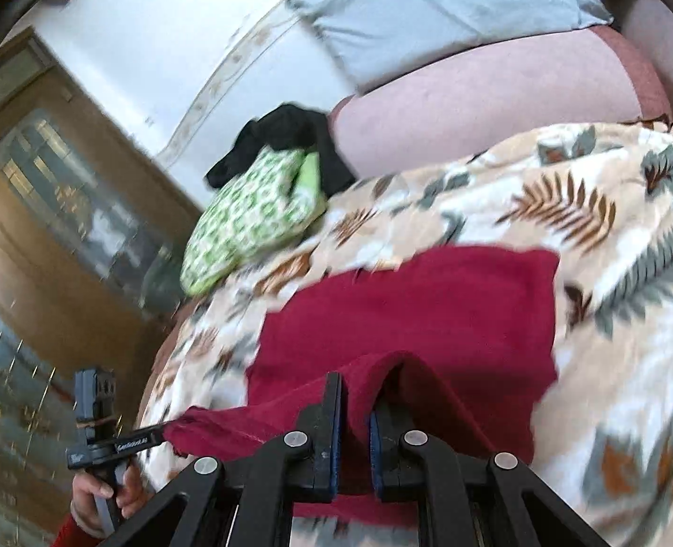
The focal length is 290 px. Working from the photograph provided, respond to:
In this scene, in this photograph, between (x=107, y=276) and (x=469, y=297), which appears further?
(x=107, y=276)

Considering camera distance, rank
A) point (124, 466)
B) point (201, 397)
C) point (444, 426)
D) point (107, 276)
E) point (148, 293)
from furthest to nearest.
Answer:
point (148, 293), point (107, 276), point (201, 397), point (124, 466), point (444, 426)

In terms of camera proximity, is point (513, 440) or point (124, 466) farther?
point (124, 466)

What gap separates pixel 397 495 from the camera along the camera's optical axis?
0.191 ft

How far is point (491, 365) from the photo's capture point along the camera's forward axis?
0.674 feet

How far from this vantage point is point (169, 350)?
30.11 inches

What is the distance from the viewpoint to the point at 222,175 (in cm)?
74.0

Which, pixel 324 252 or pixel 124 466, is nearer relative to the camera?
pixel 124 466

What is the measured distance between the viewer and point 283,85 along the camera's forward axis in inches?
31.20

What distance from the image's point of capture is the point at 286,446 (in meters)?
0.07

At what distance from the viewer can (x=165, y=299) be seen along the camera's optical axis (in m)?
1.14

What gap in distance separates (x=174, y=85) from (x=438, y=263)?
1.21m

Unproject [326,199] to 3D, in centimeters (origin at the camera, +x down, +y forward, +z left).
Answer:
(-17.2, 66.3, 2.5)

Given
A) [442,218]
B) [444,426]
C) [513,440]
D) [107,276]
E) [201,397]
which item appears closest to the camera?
[444,426]

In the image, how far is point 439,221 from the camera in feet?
1.32

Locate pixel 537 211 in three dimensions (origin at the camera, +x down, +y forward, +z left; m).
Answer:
(-0.089, 0.310, -0.259)

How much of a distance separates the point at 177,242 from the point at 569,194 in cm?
140.3

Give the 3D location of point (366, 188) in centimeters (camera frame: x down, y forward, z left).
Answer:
(-17.9, 59.1, -6.2)

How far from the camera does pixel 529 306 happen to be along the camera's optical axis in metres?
0.22

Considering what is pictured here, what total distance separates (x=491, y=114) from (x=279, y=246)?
1.771 feet

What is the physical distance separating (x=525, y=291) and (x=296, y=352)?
28.4 cm

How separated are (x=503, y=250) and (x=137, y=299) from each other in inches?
50.58

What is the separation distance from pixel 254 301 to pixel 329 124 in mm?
441
